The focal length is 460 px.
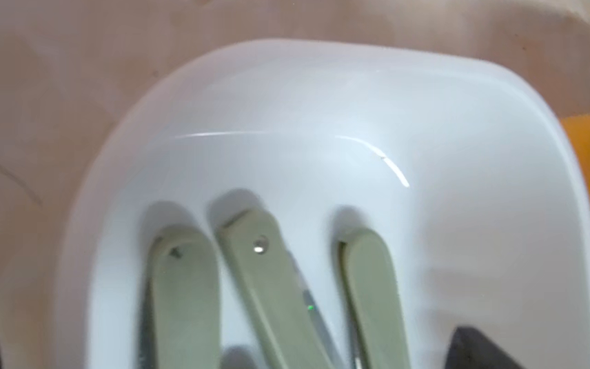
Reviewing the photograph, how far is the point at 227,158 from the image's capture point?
6.49 inches

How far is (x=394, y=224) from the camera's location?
0.21 meters

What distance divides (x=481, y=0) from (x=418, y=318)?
15.0cm

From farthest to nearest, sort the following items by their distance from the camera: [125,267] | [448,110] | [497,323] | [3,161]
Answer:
[497,323] > [448,110] > [125,267] > [3,161]

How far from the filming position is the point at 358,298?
193 mm

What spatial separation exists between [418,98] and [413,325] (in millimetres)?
96

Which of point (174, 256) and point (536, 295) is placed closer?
point (174, 256)

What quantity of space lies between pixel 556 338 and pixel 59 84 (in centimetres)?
18.1

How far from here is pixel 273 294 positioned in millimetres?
172

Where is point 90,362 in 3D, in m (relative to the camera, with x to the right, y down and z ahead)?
(-0.061, 0.049, 0.141)

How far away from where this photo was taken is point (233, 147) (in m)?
0.17

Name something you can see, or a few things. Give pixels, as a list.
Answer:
- white box (339, 61)

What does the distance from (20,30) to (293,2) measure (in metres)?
0.10

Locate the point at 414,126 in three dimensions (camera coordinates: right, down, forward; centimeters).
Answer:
(4.5, -2.2, 18.8)

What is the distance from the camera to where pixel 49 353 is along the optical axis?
13.4 cm

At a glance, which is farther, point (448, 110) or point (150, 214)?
point (448, 110)

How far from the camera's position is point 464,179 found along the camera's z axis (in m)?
0.20

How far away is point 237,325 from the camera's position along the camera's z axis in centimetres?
17.0
